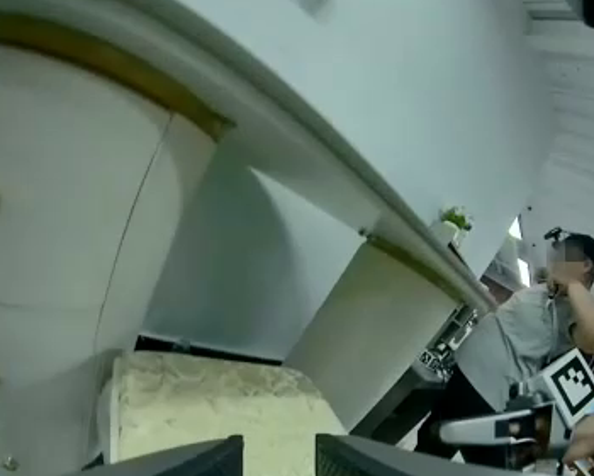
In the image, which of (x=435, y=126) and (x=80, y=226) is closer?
(x=80, y=226)

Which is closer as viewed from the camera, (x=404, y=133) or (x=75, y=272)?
(x=75, y=272)

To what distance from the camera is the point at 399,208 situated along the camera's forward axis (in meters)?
0.318

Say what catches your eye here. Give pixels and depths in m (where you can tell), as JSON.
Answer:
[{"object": "white drawer cabinet", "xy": [26, 249]}, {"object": "stool", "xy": [229, 425], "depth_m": 0.237}]

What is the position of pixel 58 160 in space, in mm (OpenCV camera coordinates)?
(-188, -75, 165)

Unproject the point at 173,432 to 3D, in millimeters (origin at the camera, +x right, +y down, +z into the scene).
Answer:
(-127, 193, 193)

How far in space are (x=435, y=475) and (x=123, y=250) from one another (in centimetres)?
31.4

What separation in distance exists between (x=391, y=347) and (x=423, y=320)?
97 millimetres

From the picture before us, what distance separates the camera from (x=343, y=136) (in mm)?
241

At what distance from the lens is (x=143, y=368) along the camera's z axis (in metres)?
0.260

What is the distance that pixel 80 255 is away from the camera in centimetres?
20.6

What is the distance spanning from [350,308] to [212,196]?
47.0 cm

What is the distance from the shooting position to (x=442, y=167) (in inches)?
43.95

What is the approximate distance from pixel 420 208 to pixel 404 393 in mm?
819

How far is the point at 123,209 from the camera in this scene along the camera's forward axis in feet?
0.759

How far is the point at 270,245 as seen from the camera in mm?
832

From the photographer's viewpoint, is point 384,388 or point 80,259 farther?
point 384,388

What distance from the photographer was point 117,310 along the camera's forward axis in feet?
0.902
